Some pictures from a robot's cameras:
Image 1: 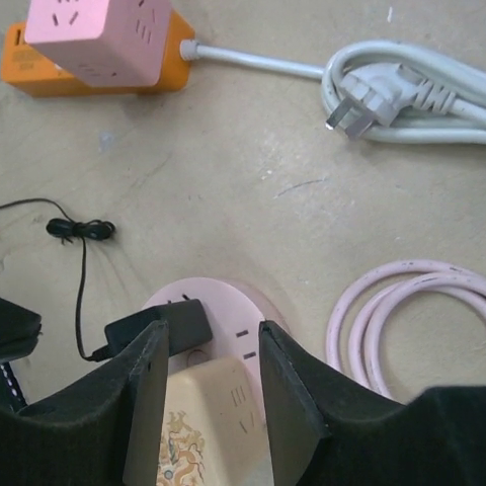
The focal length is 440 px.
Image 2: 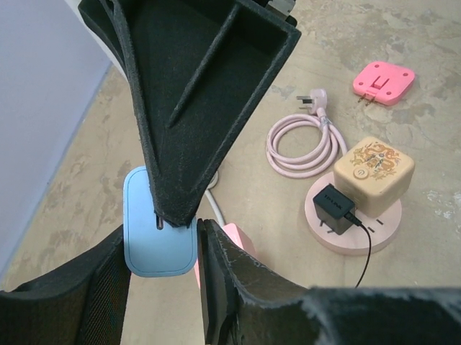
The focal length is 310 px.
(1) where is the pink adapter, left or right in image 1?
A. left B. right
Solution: A. left
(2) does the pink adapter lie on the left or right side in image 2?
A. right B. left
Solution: A. right
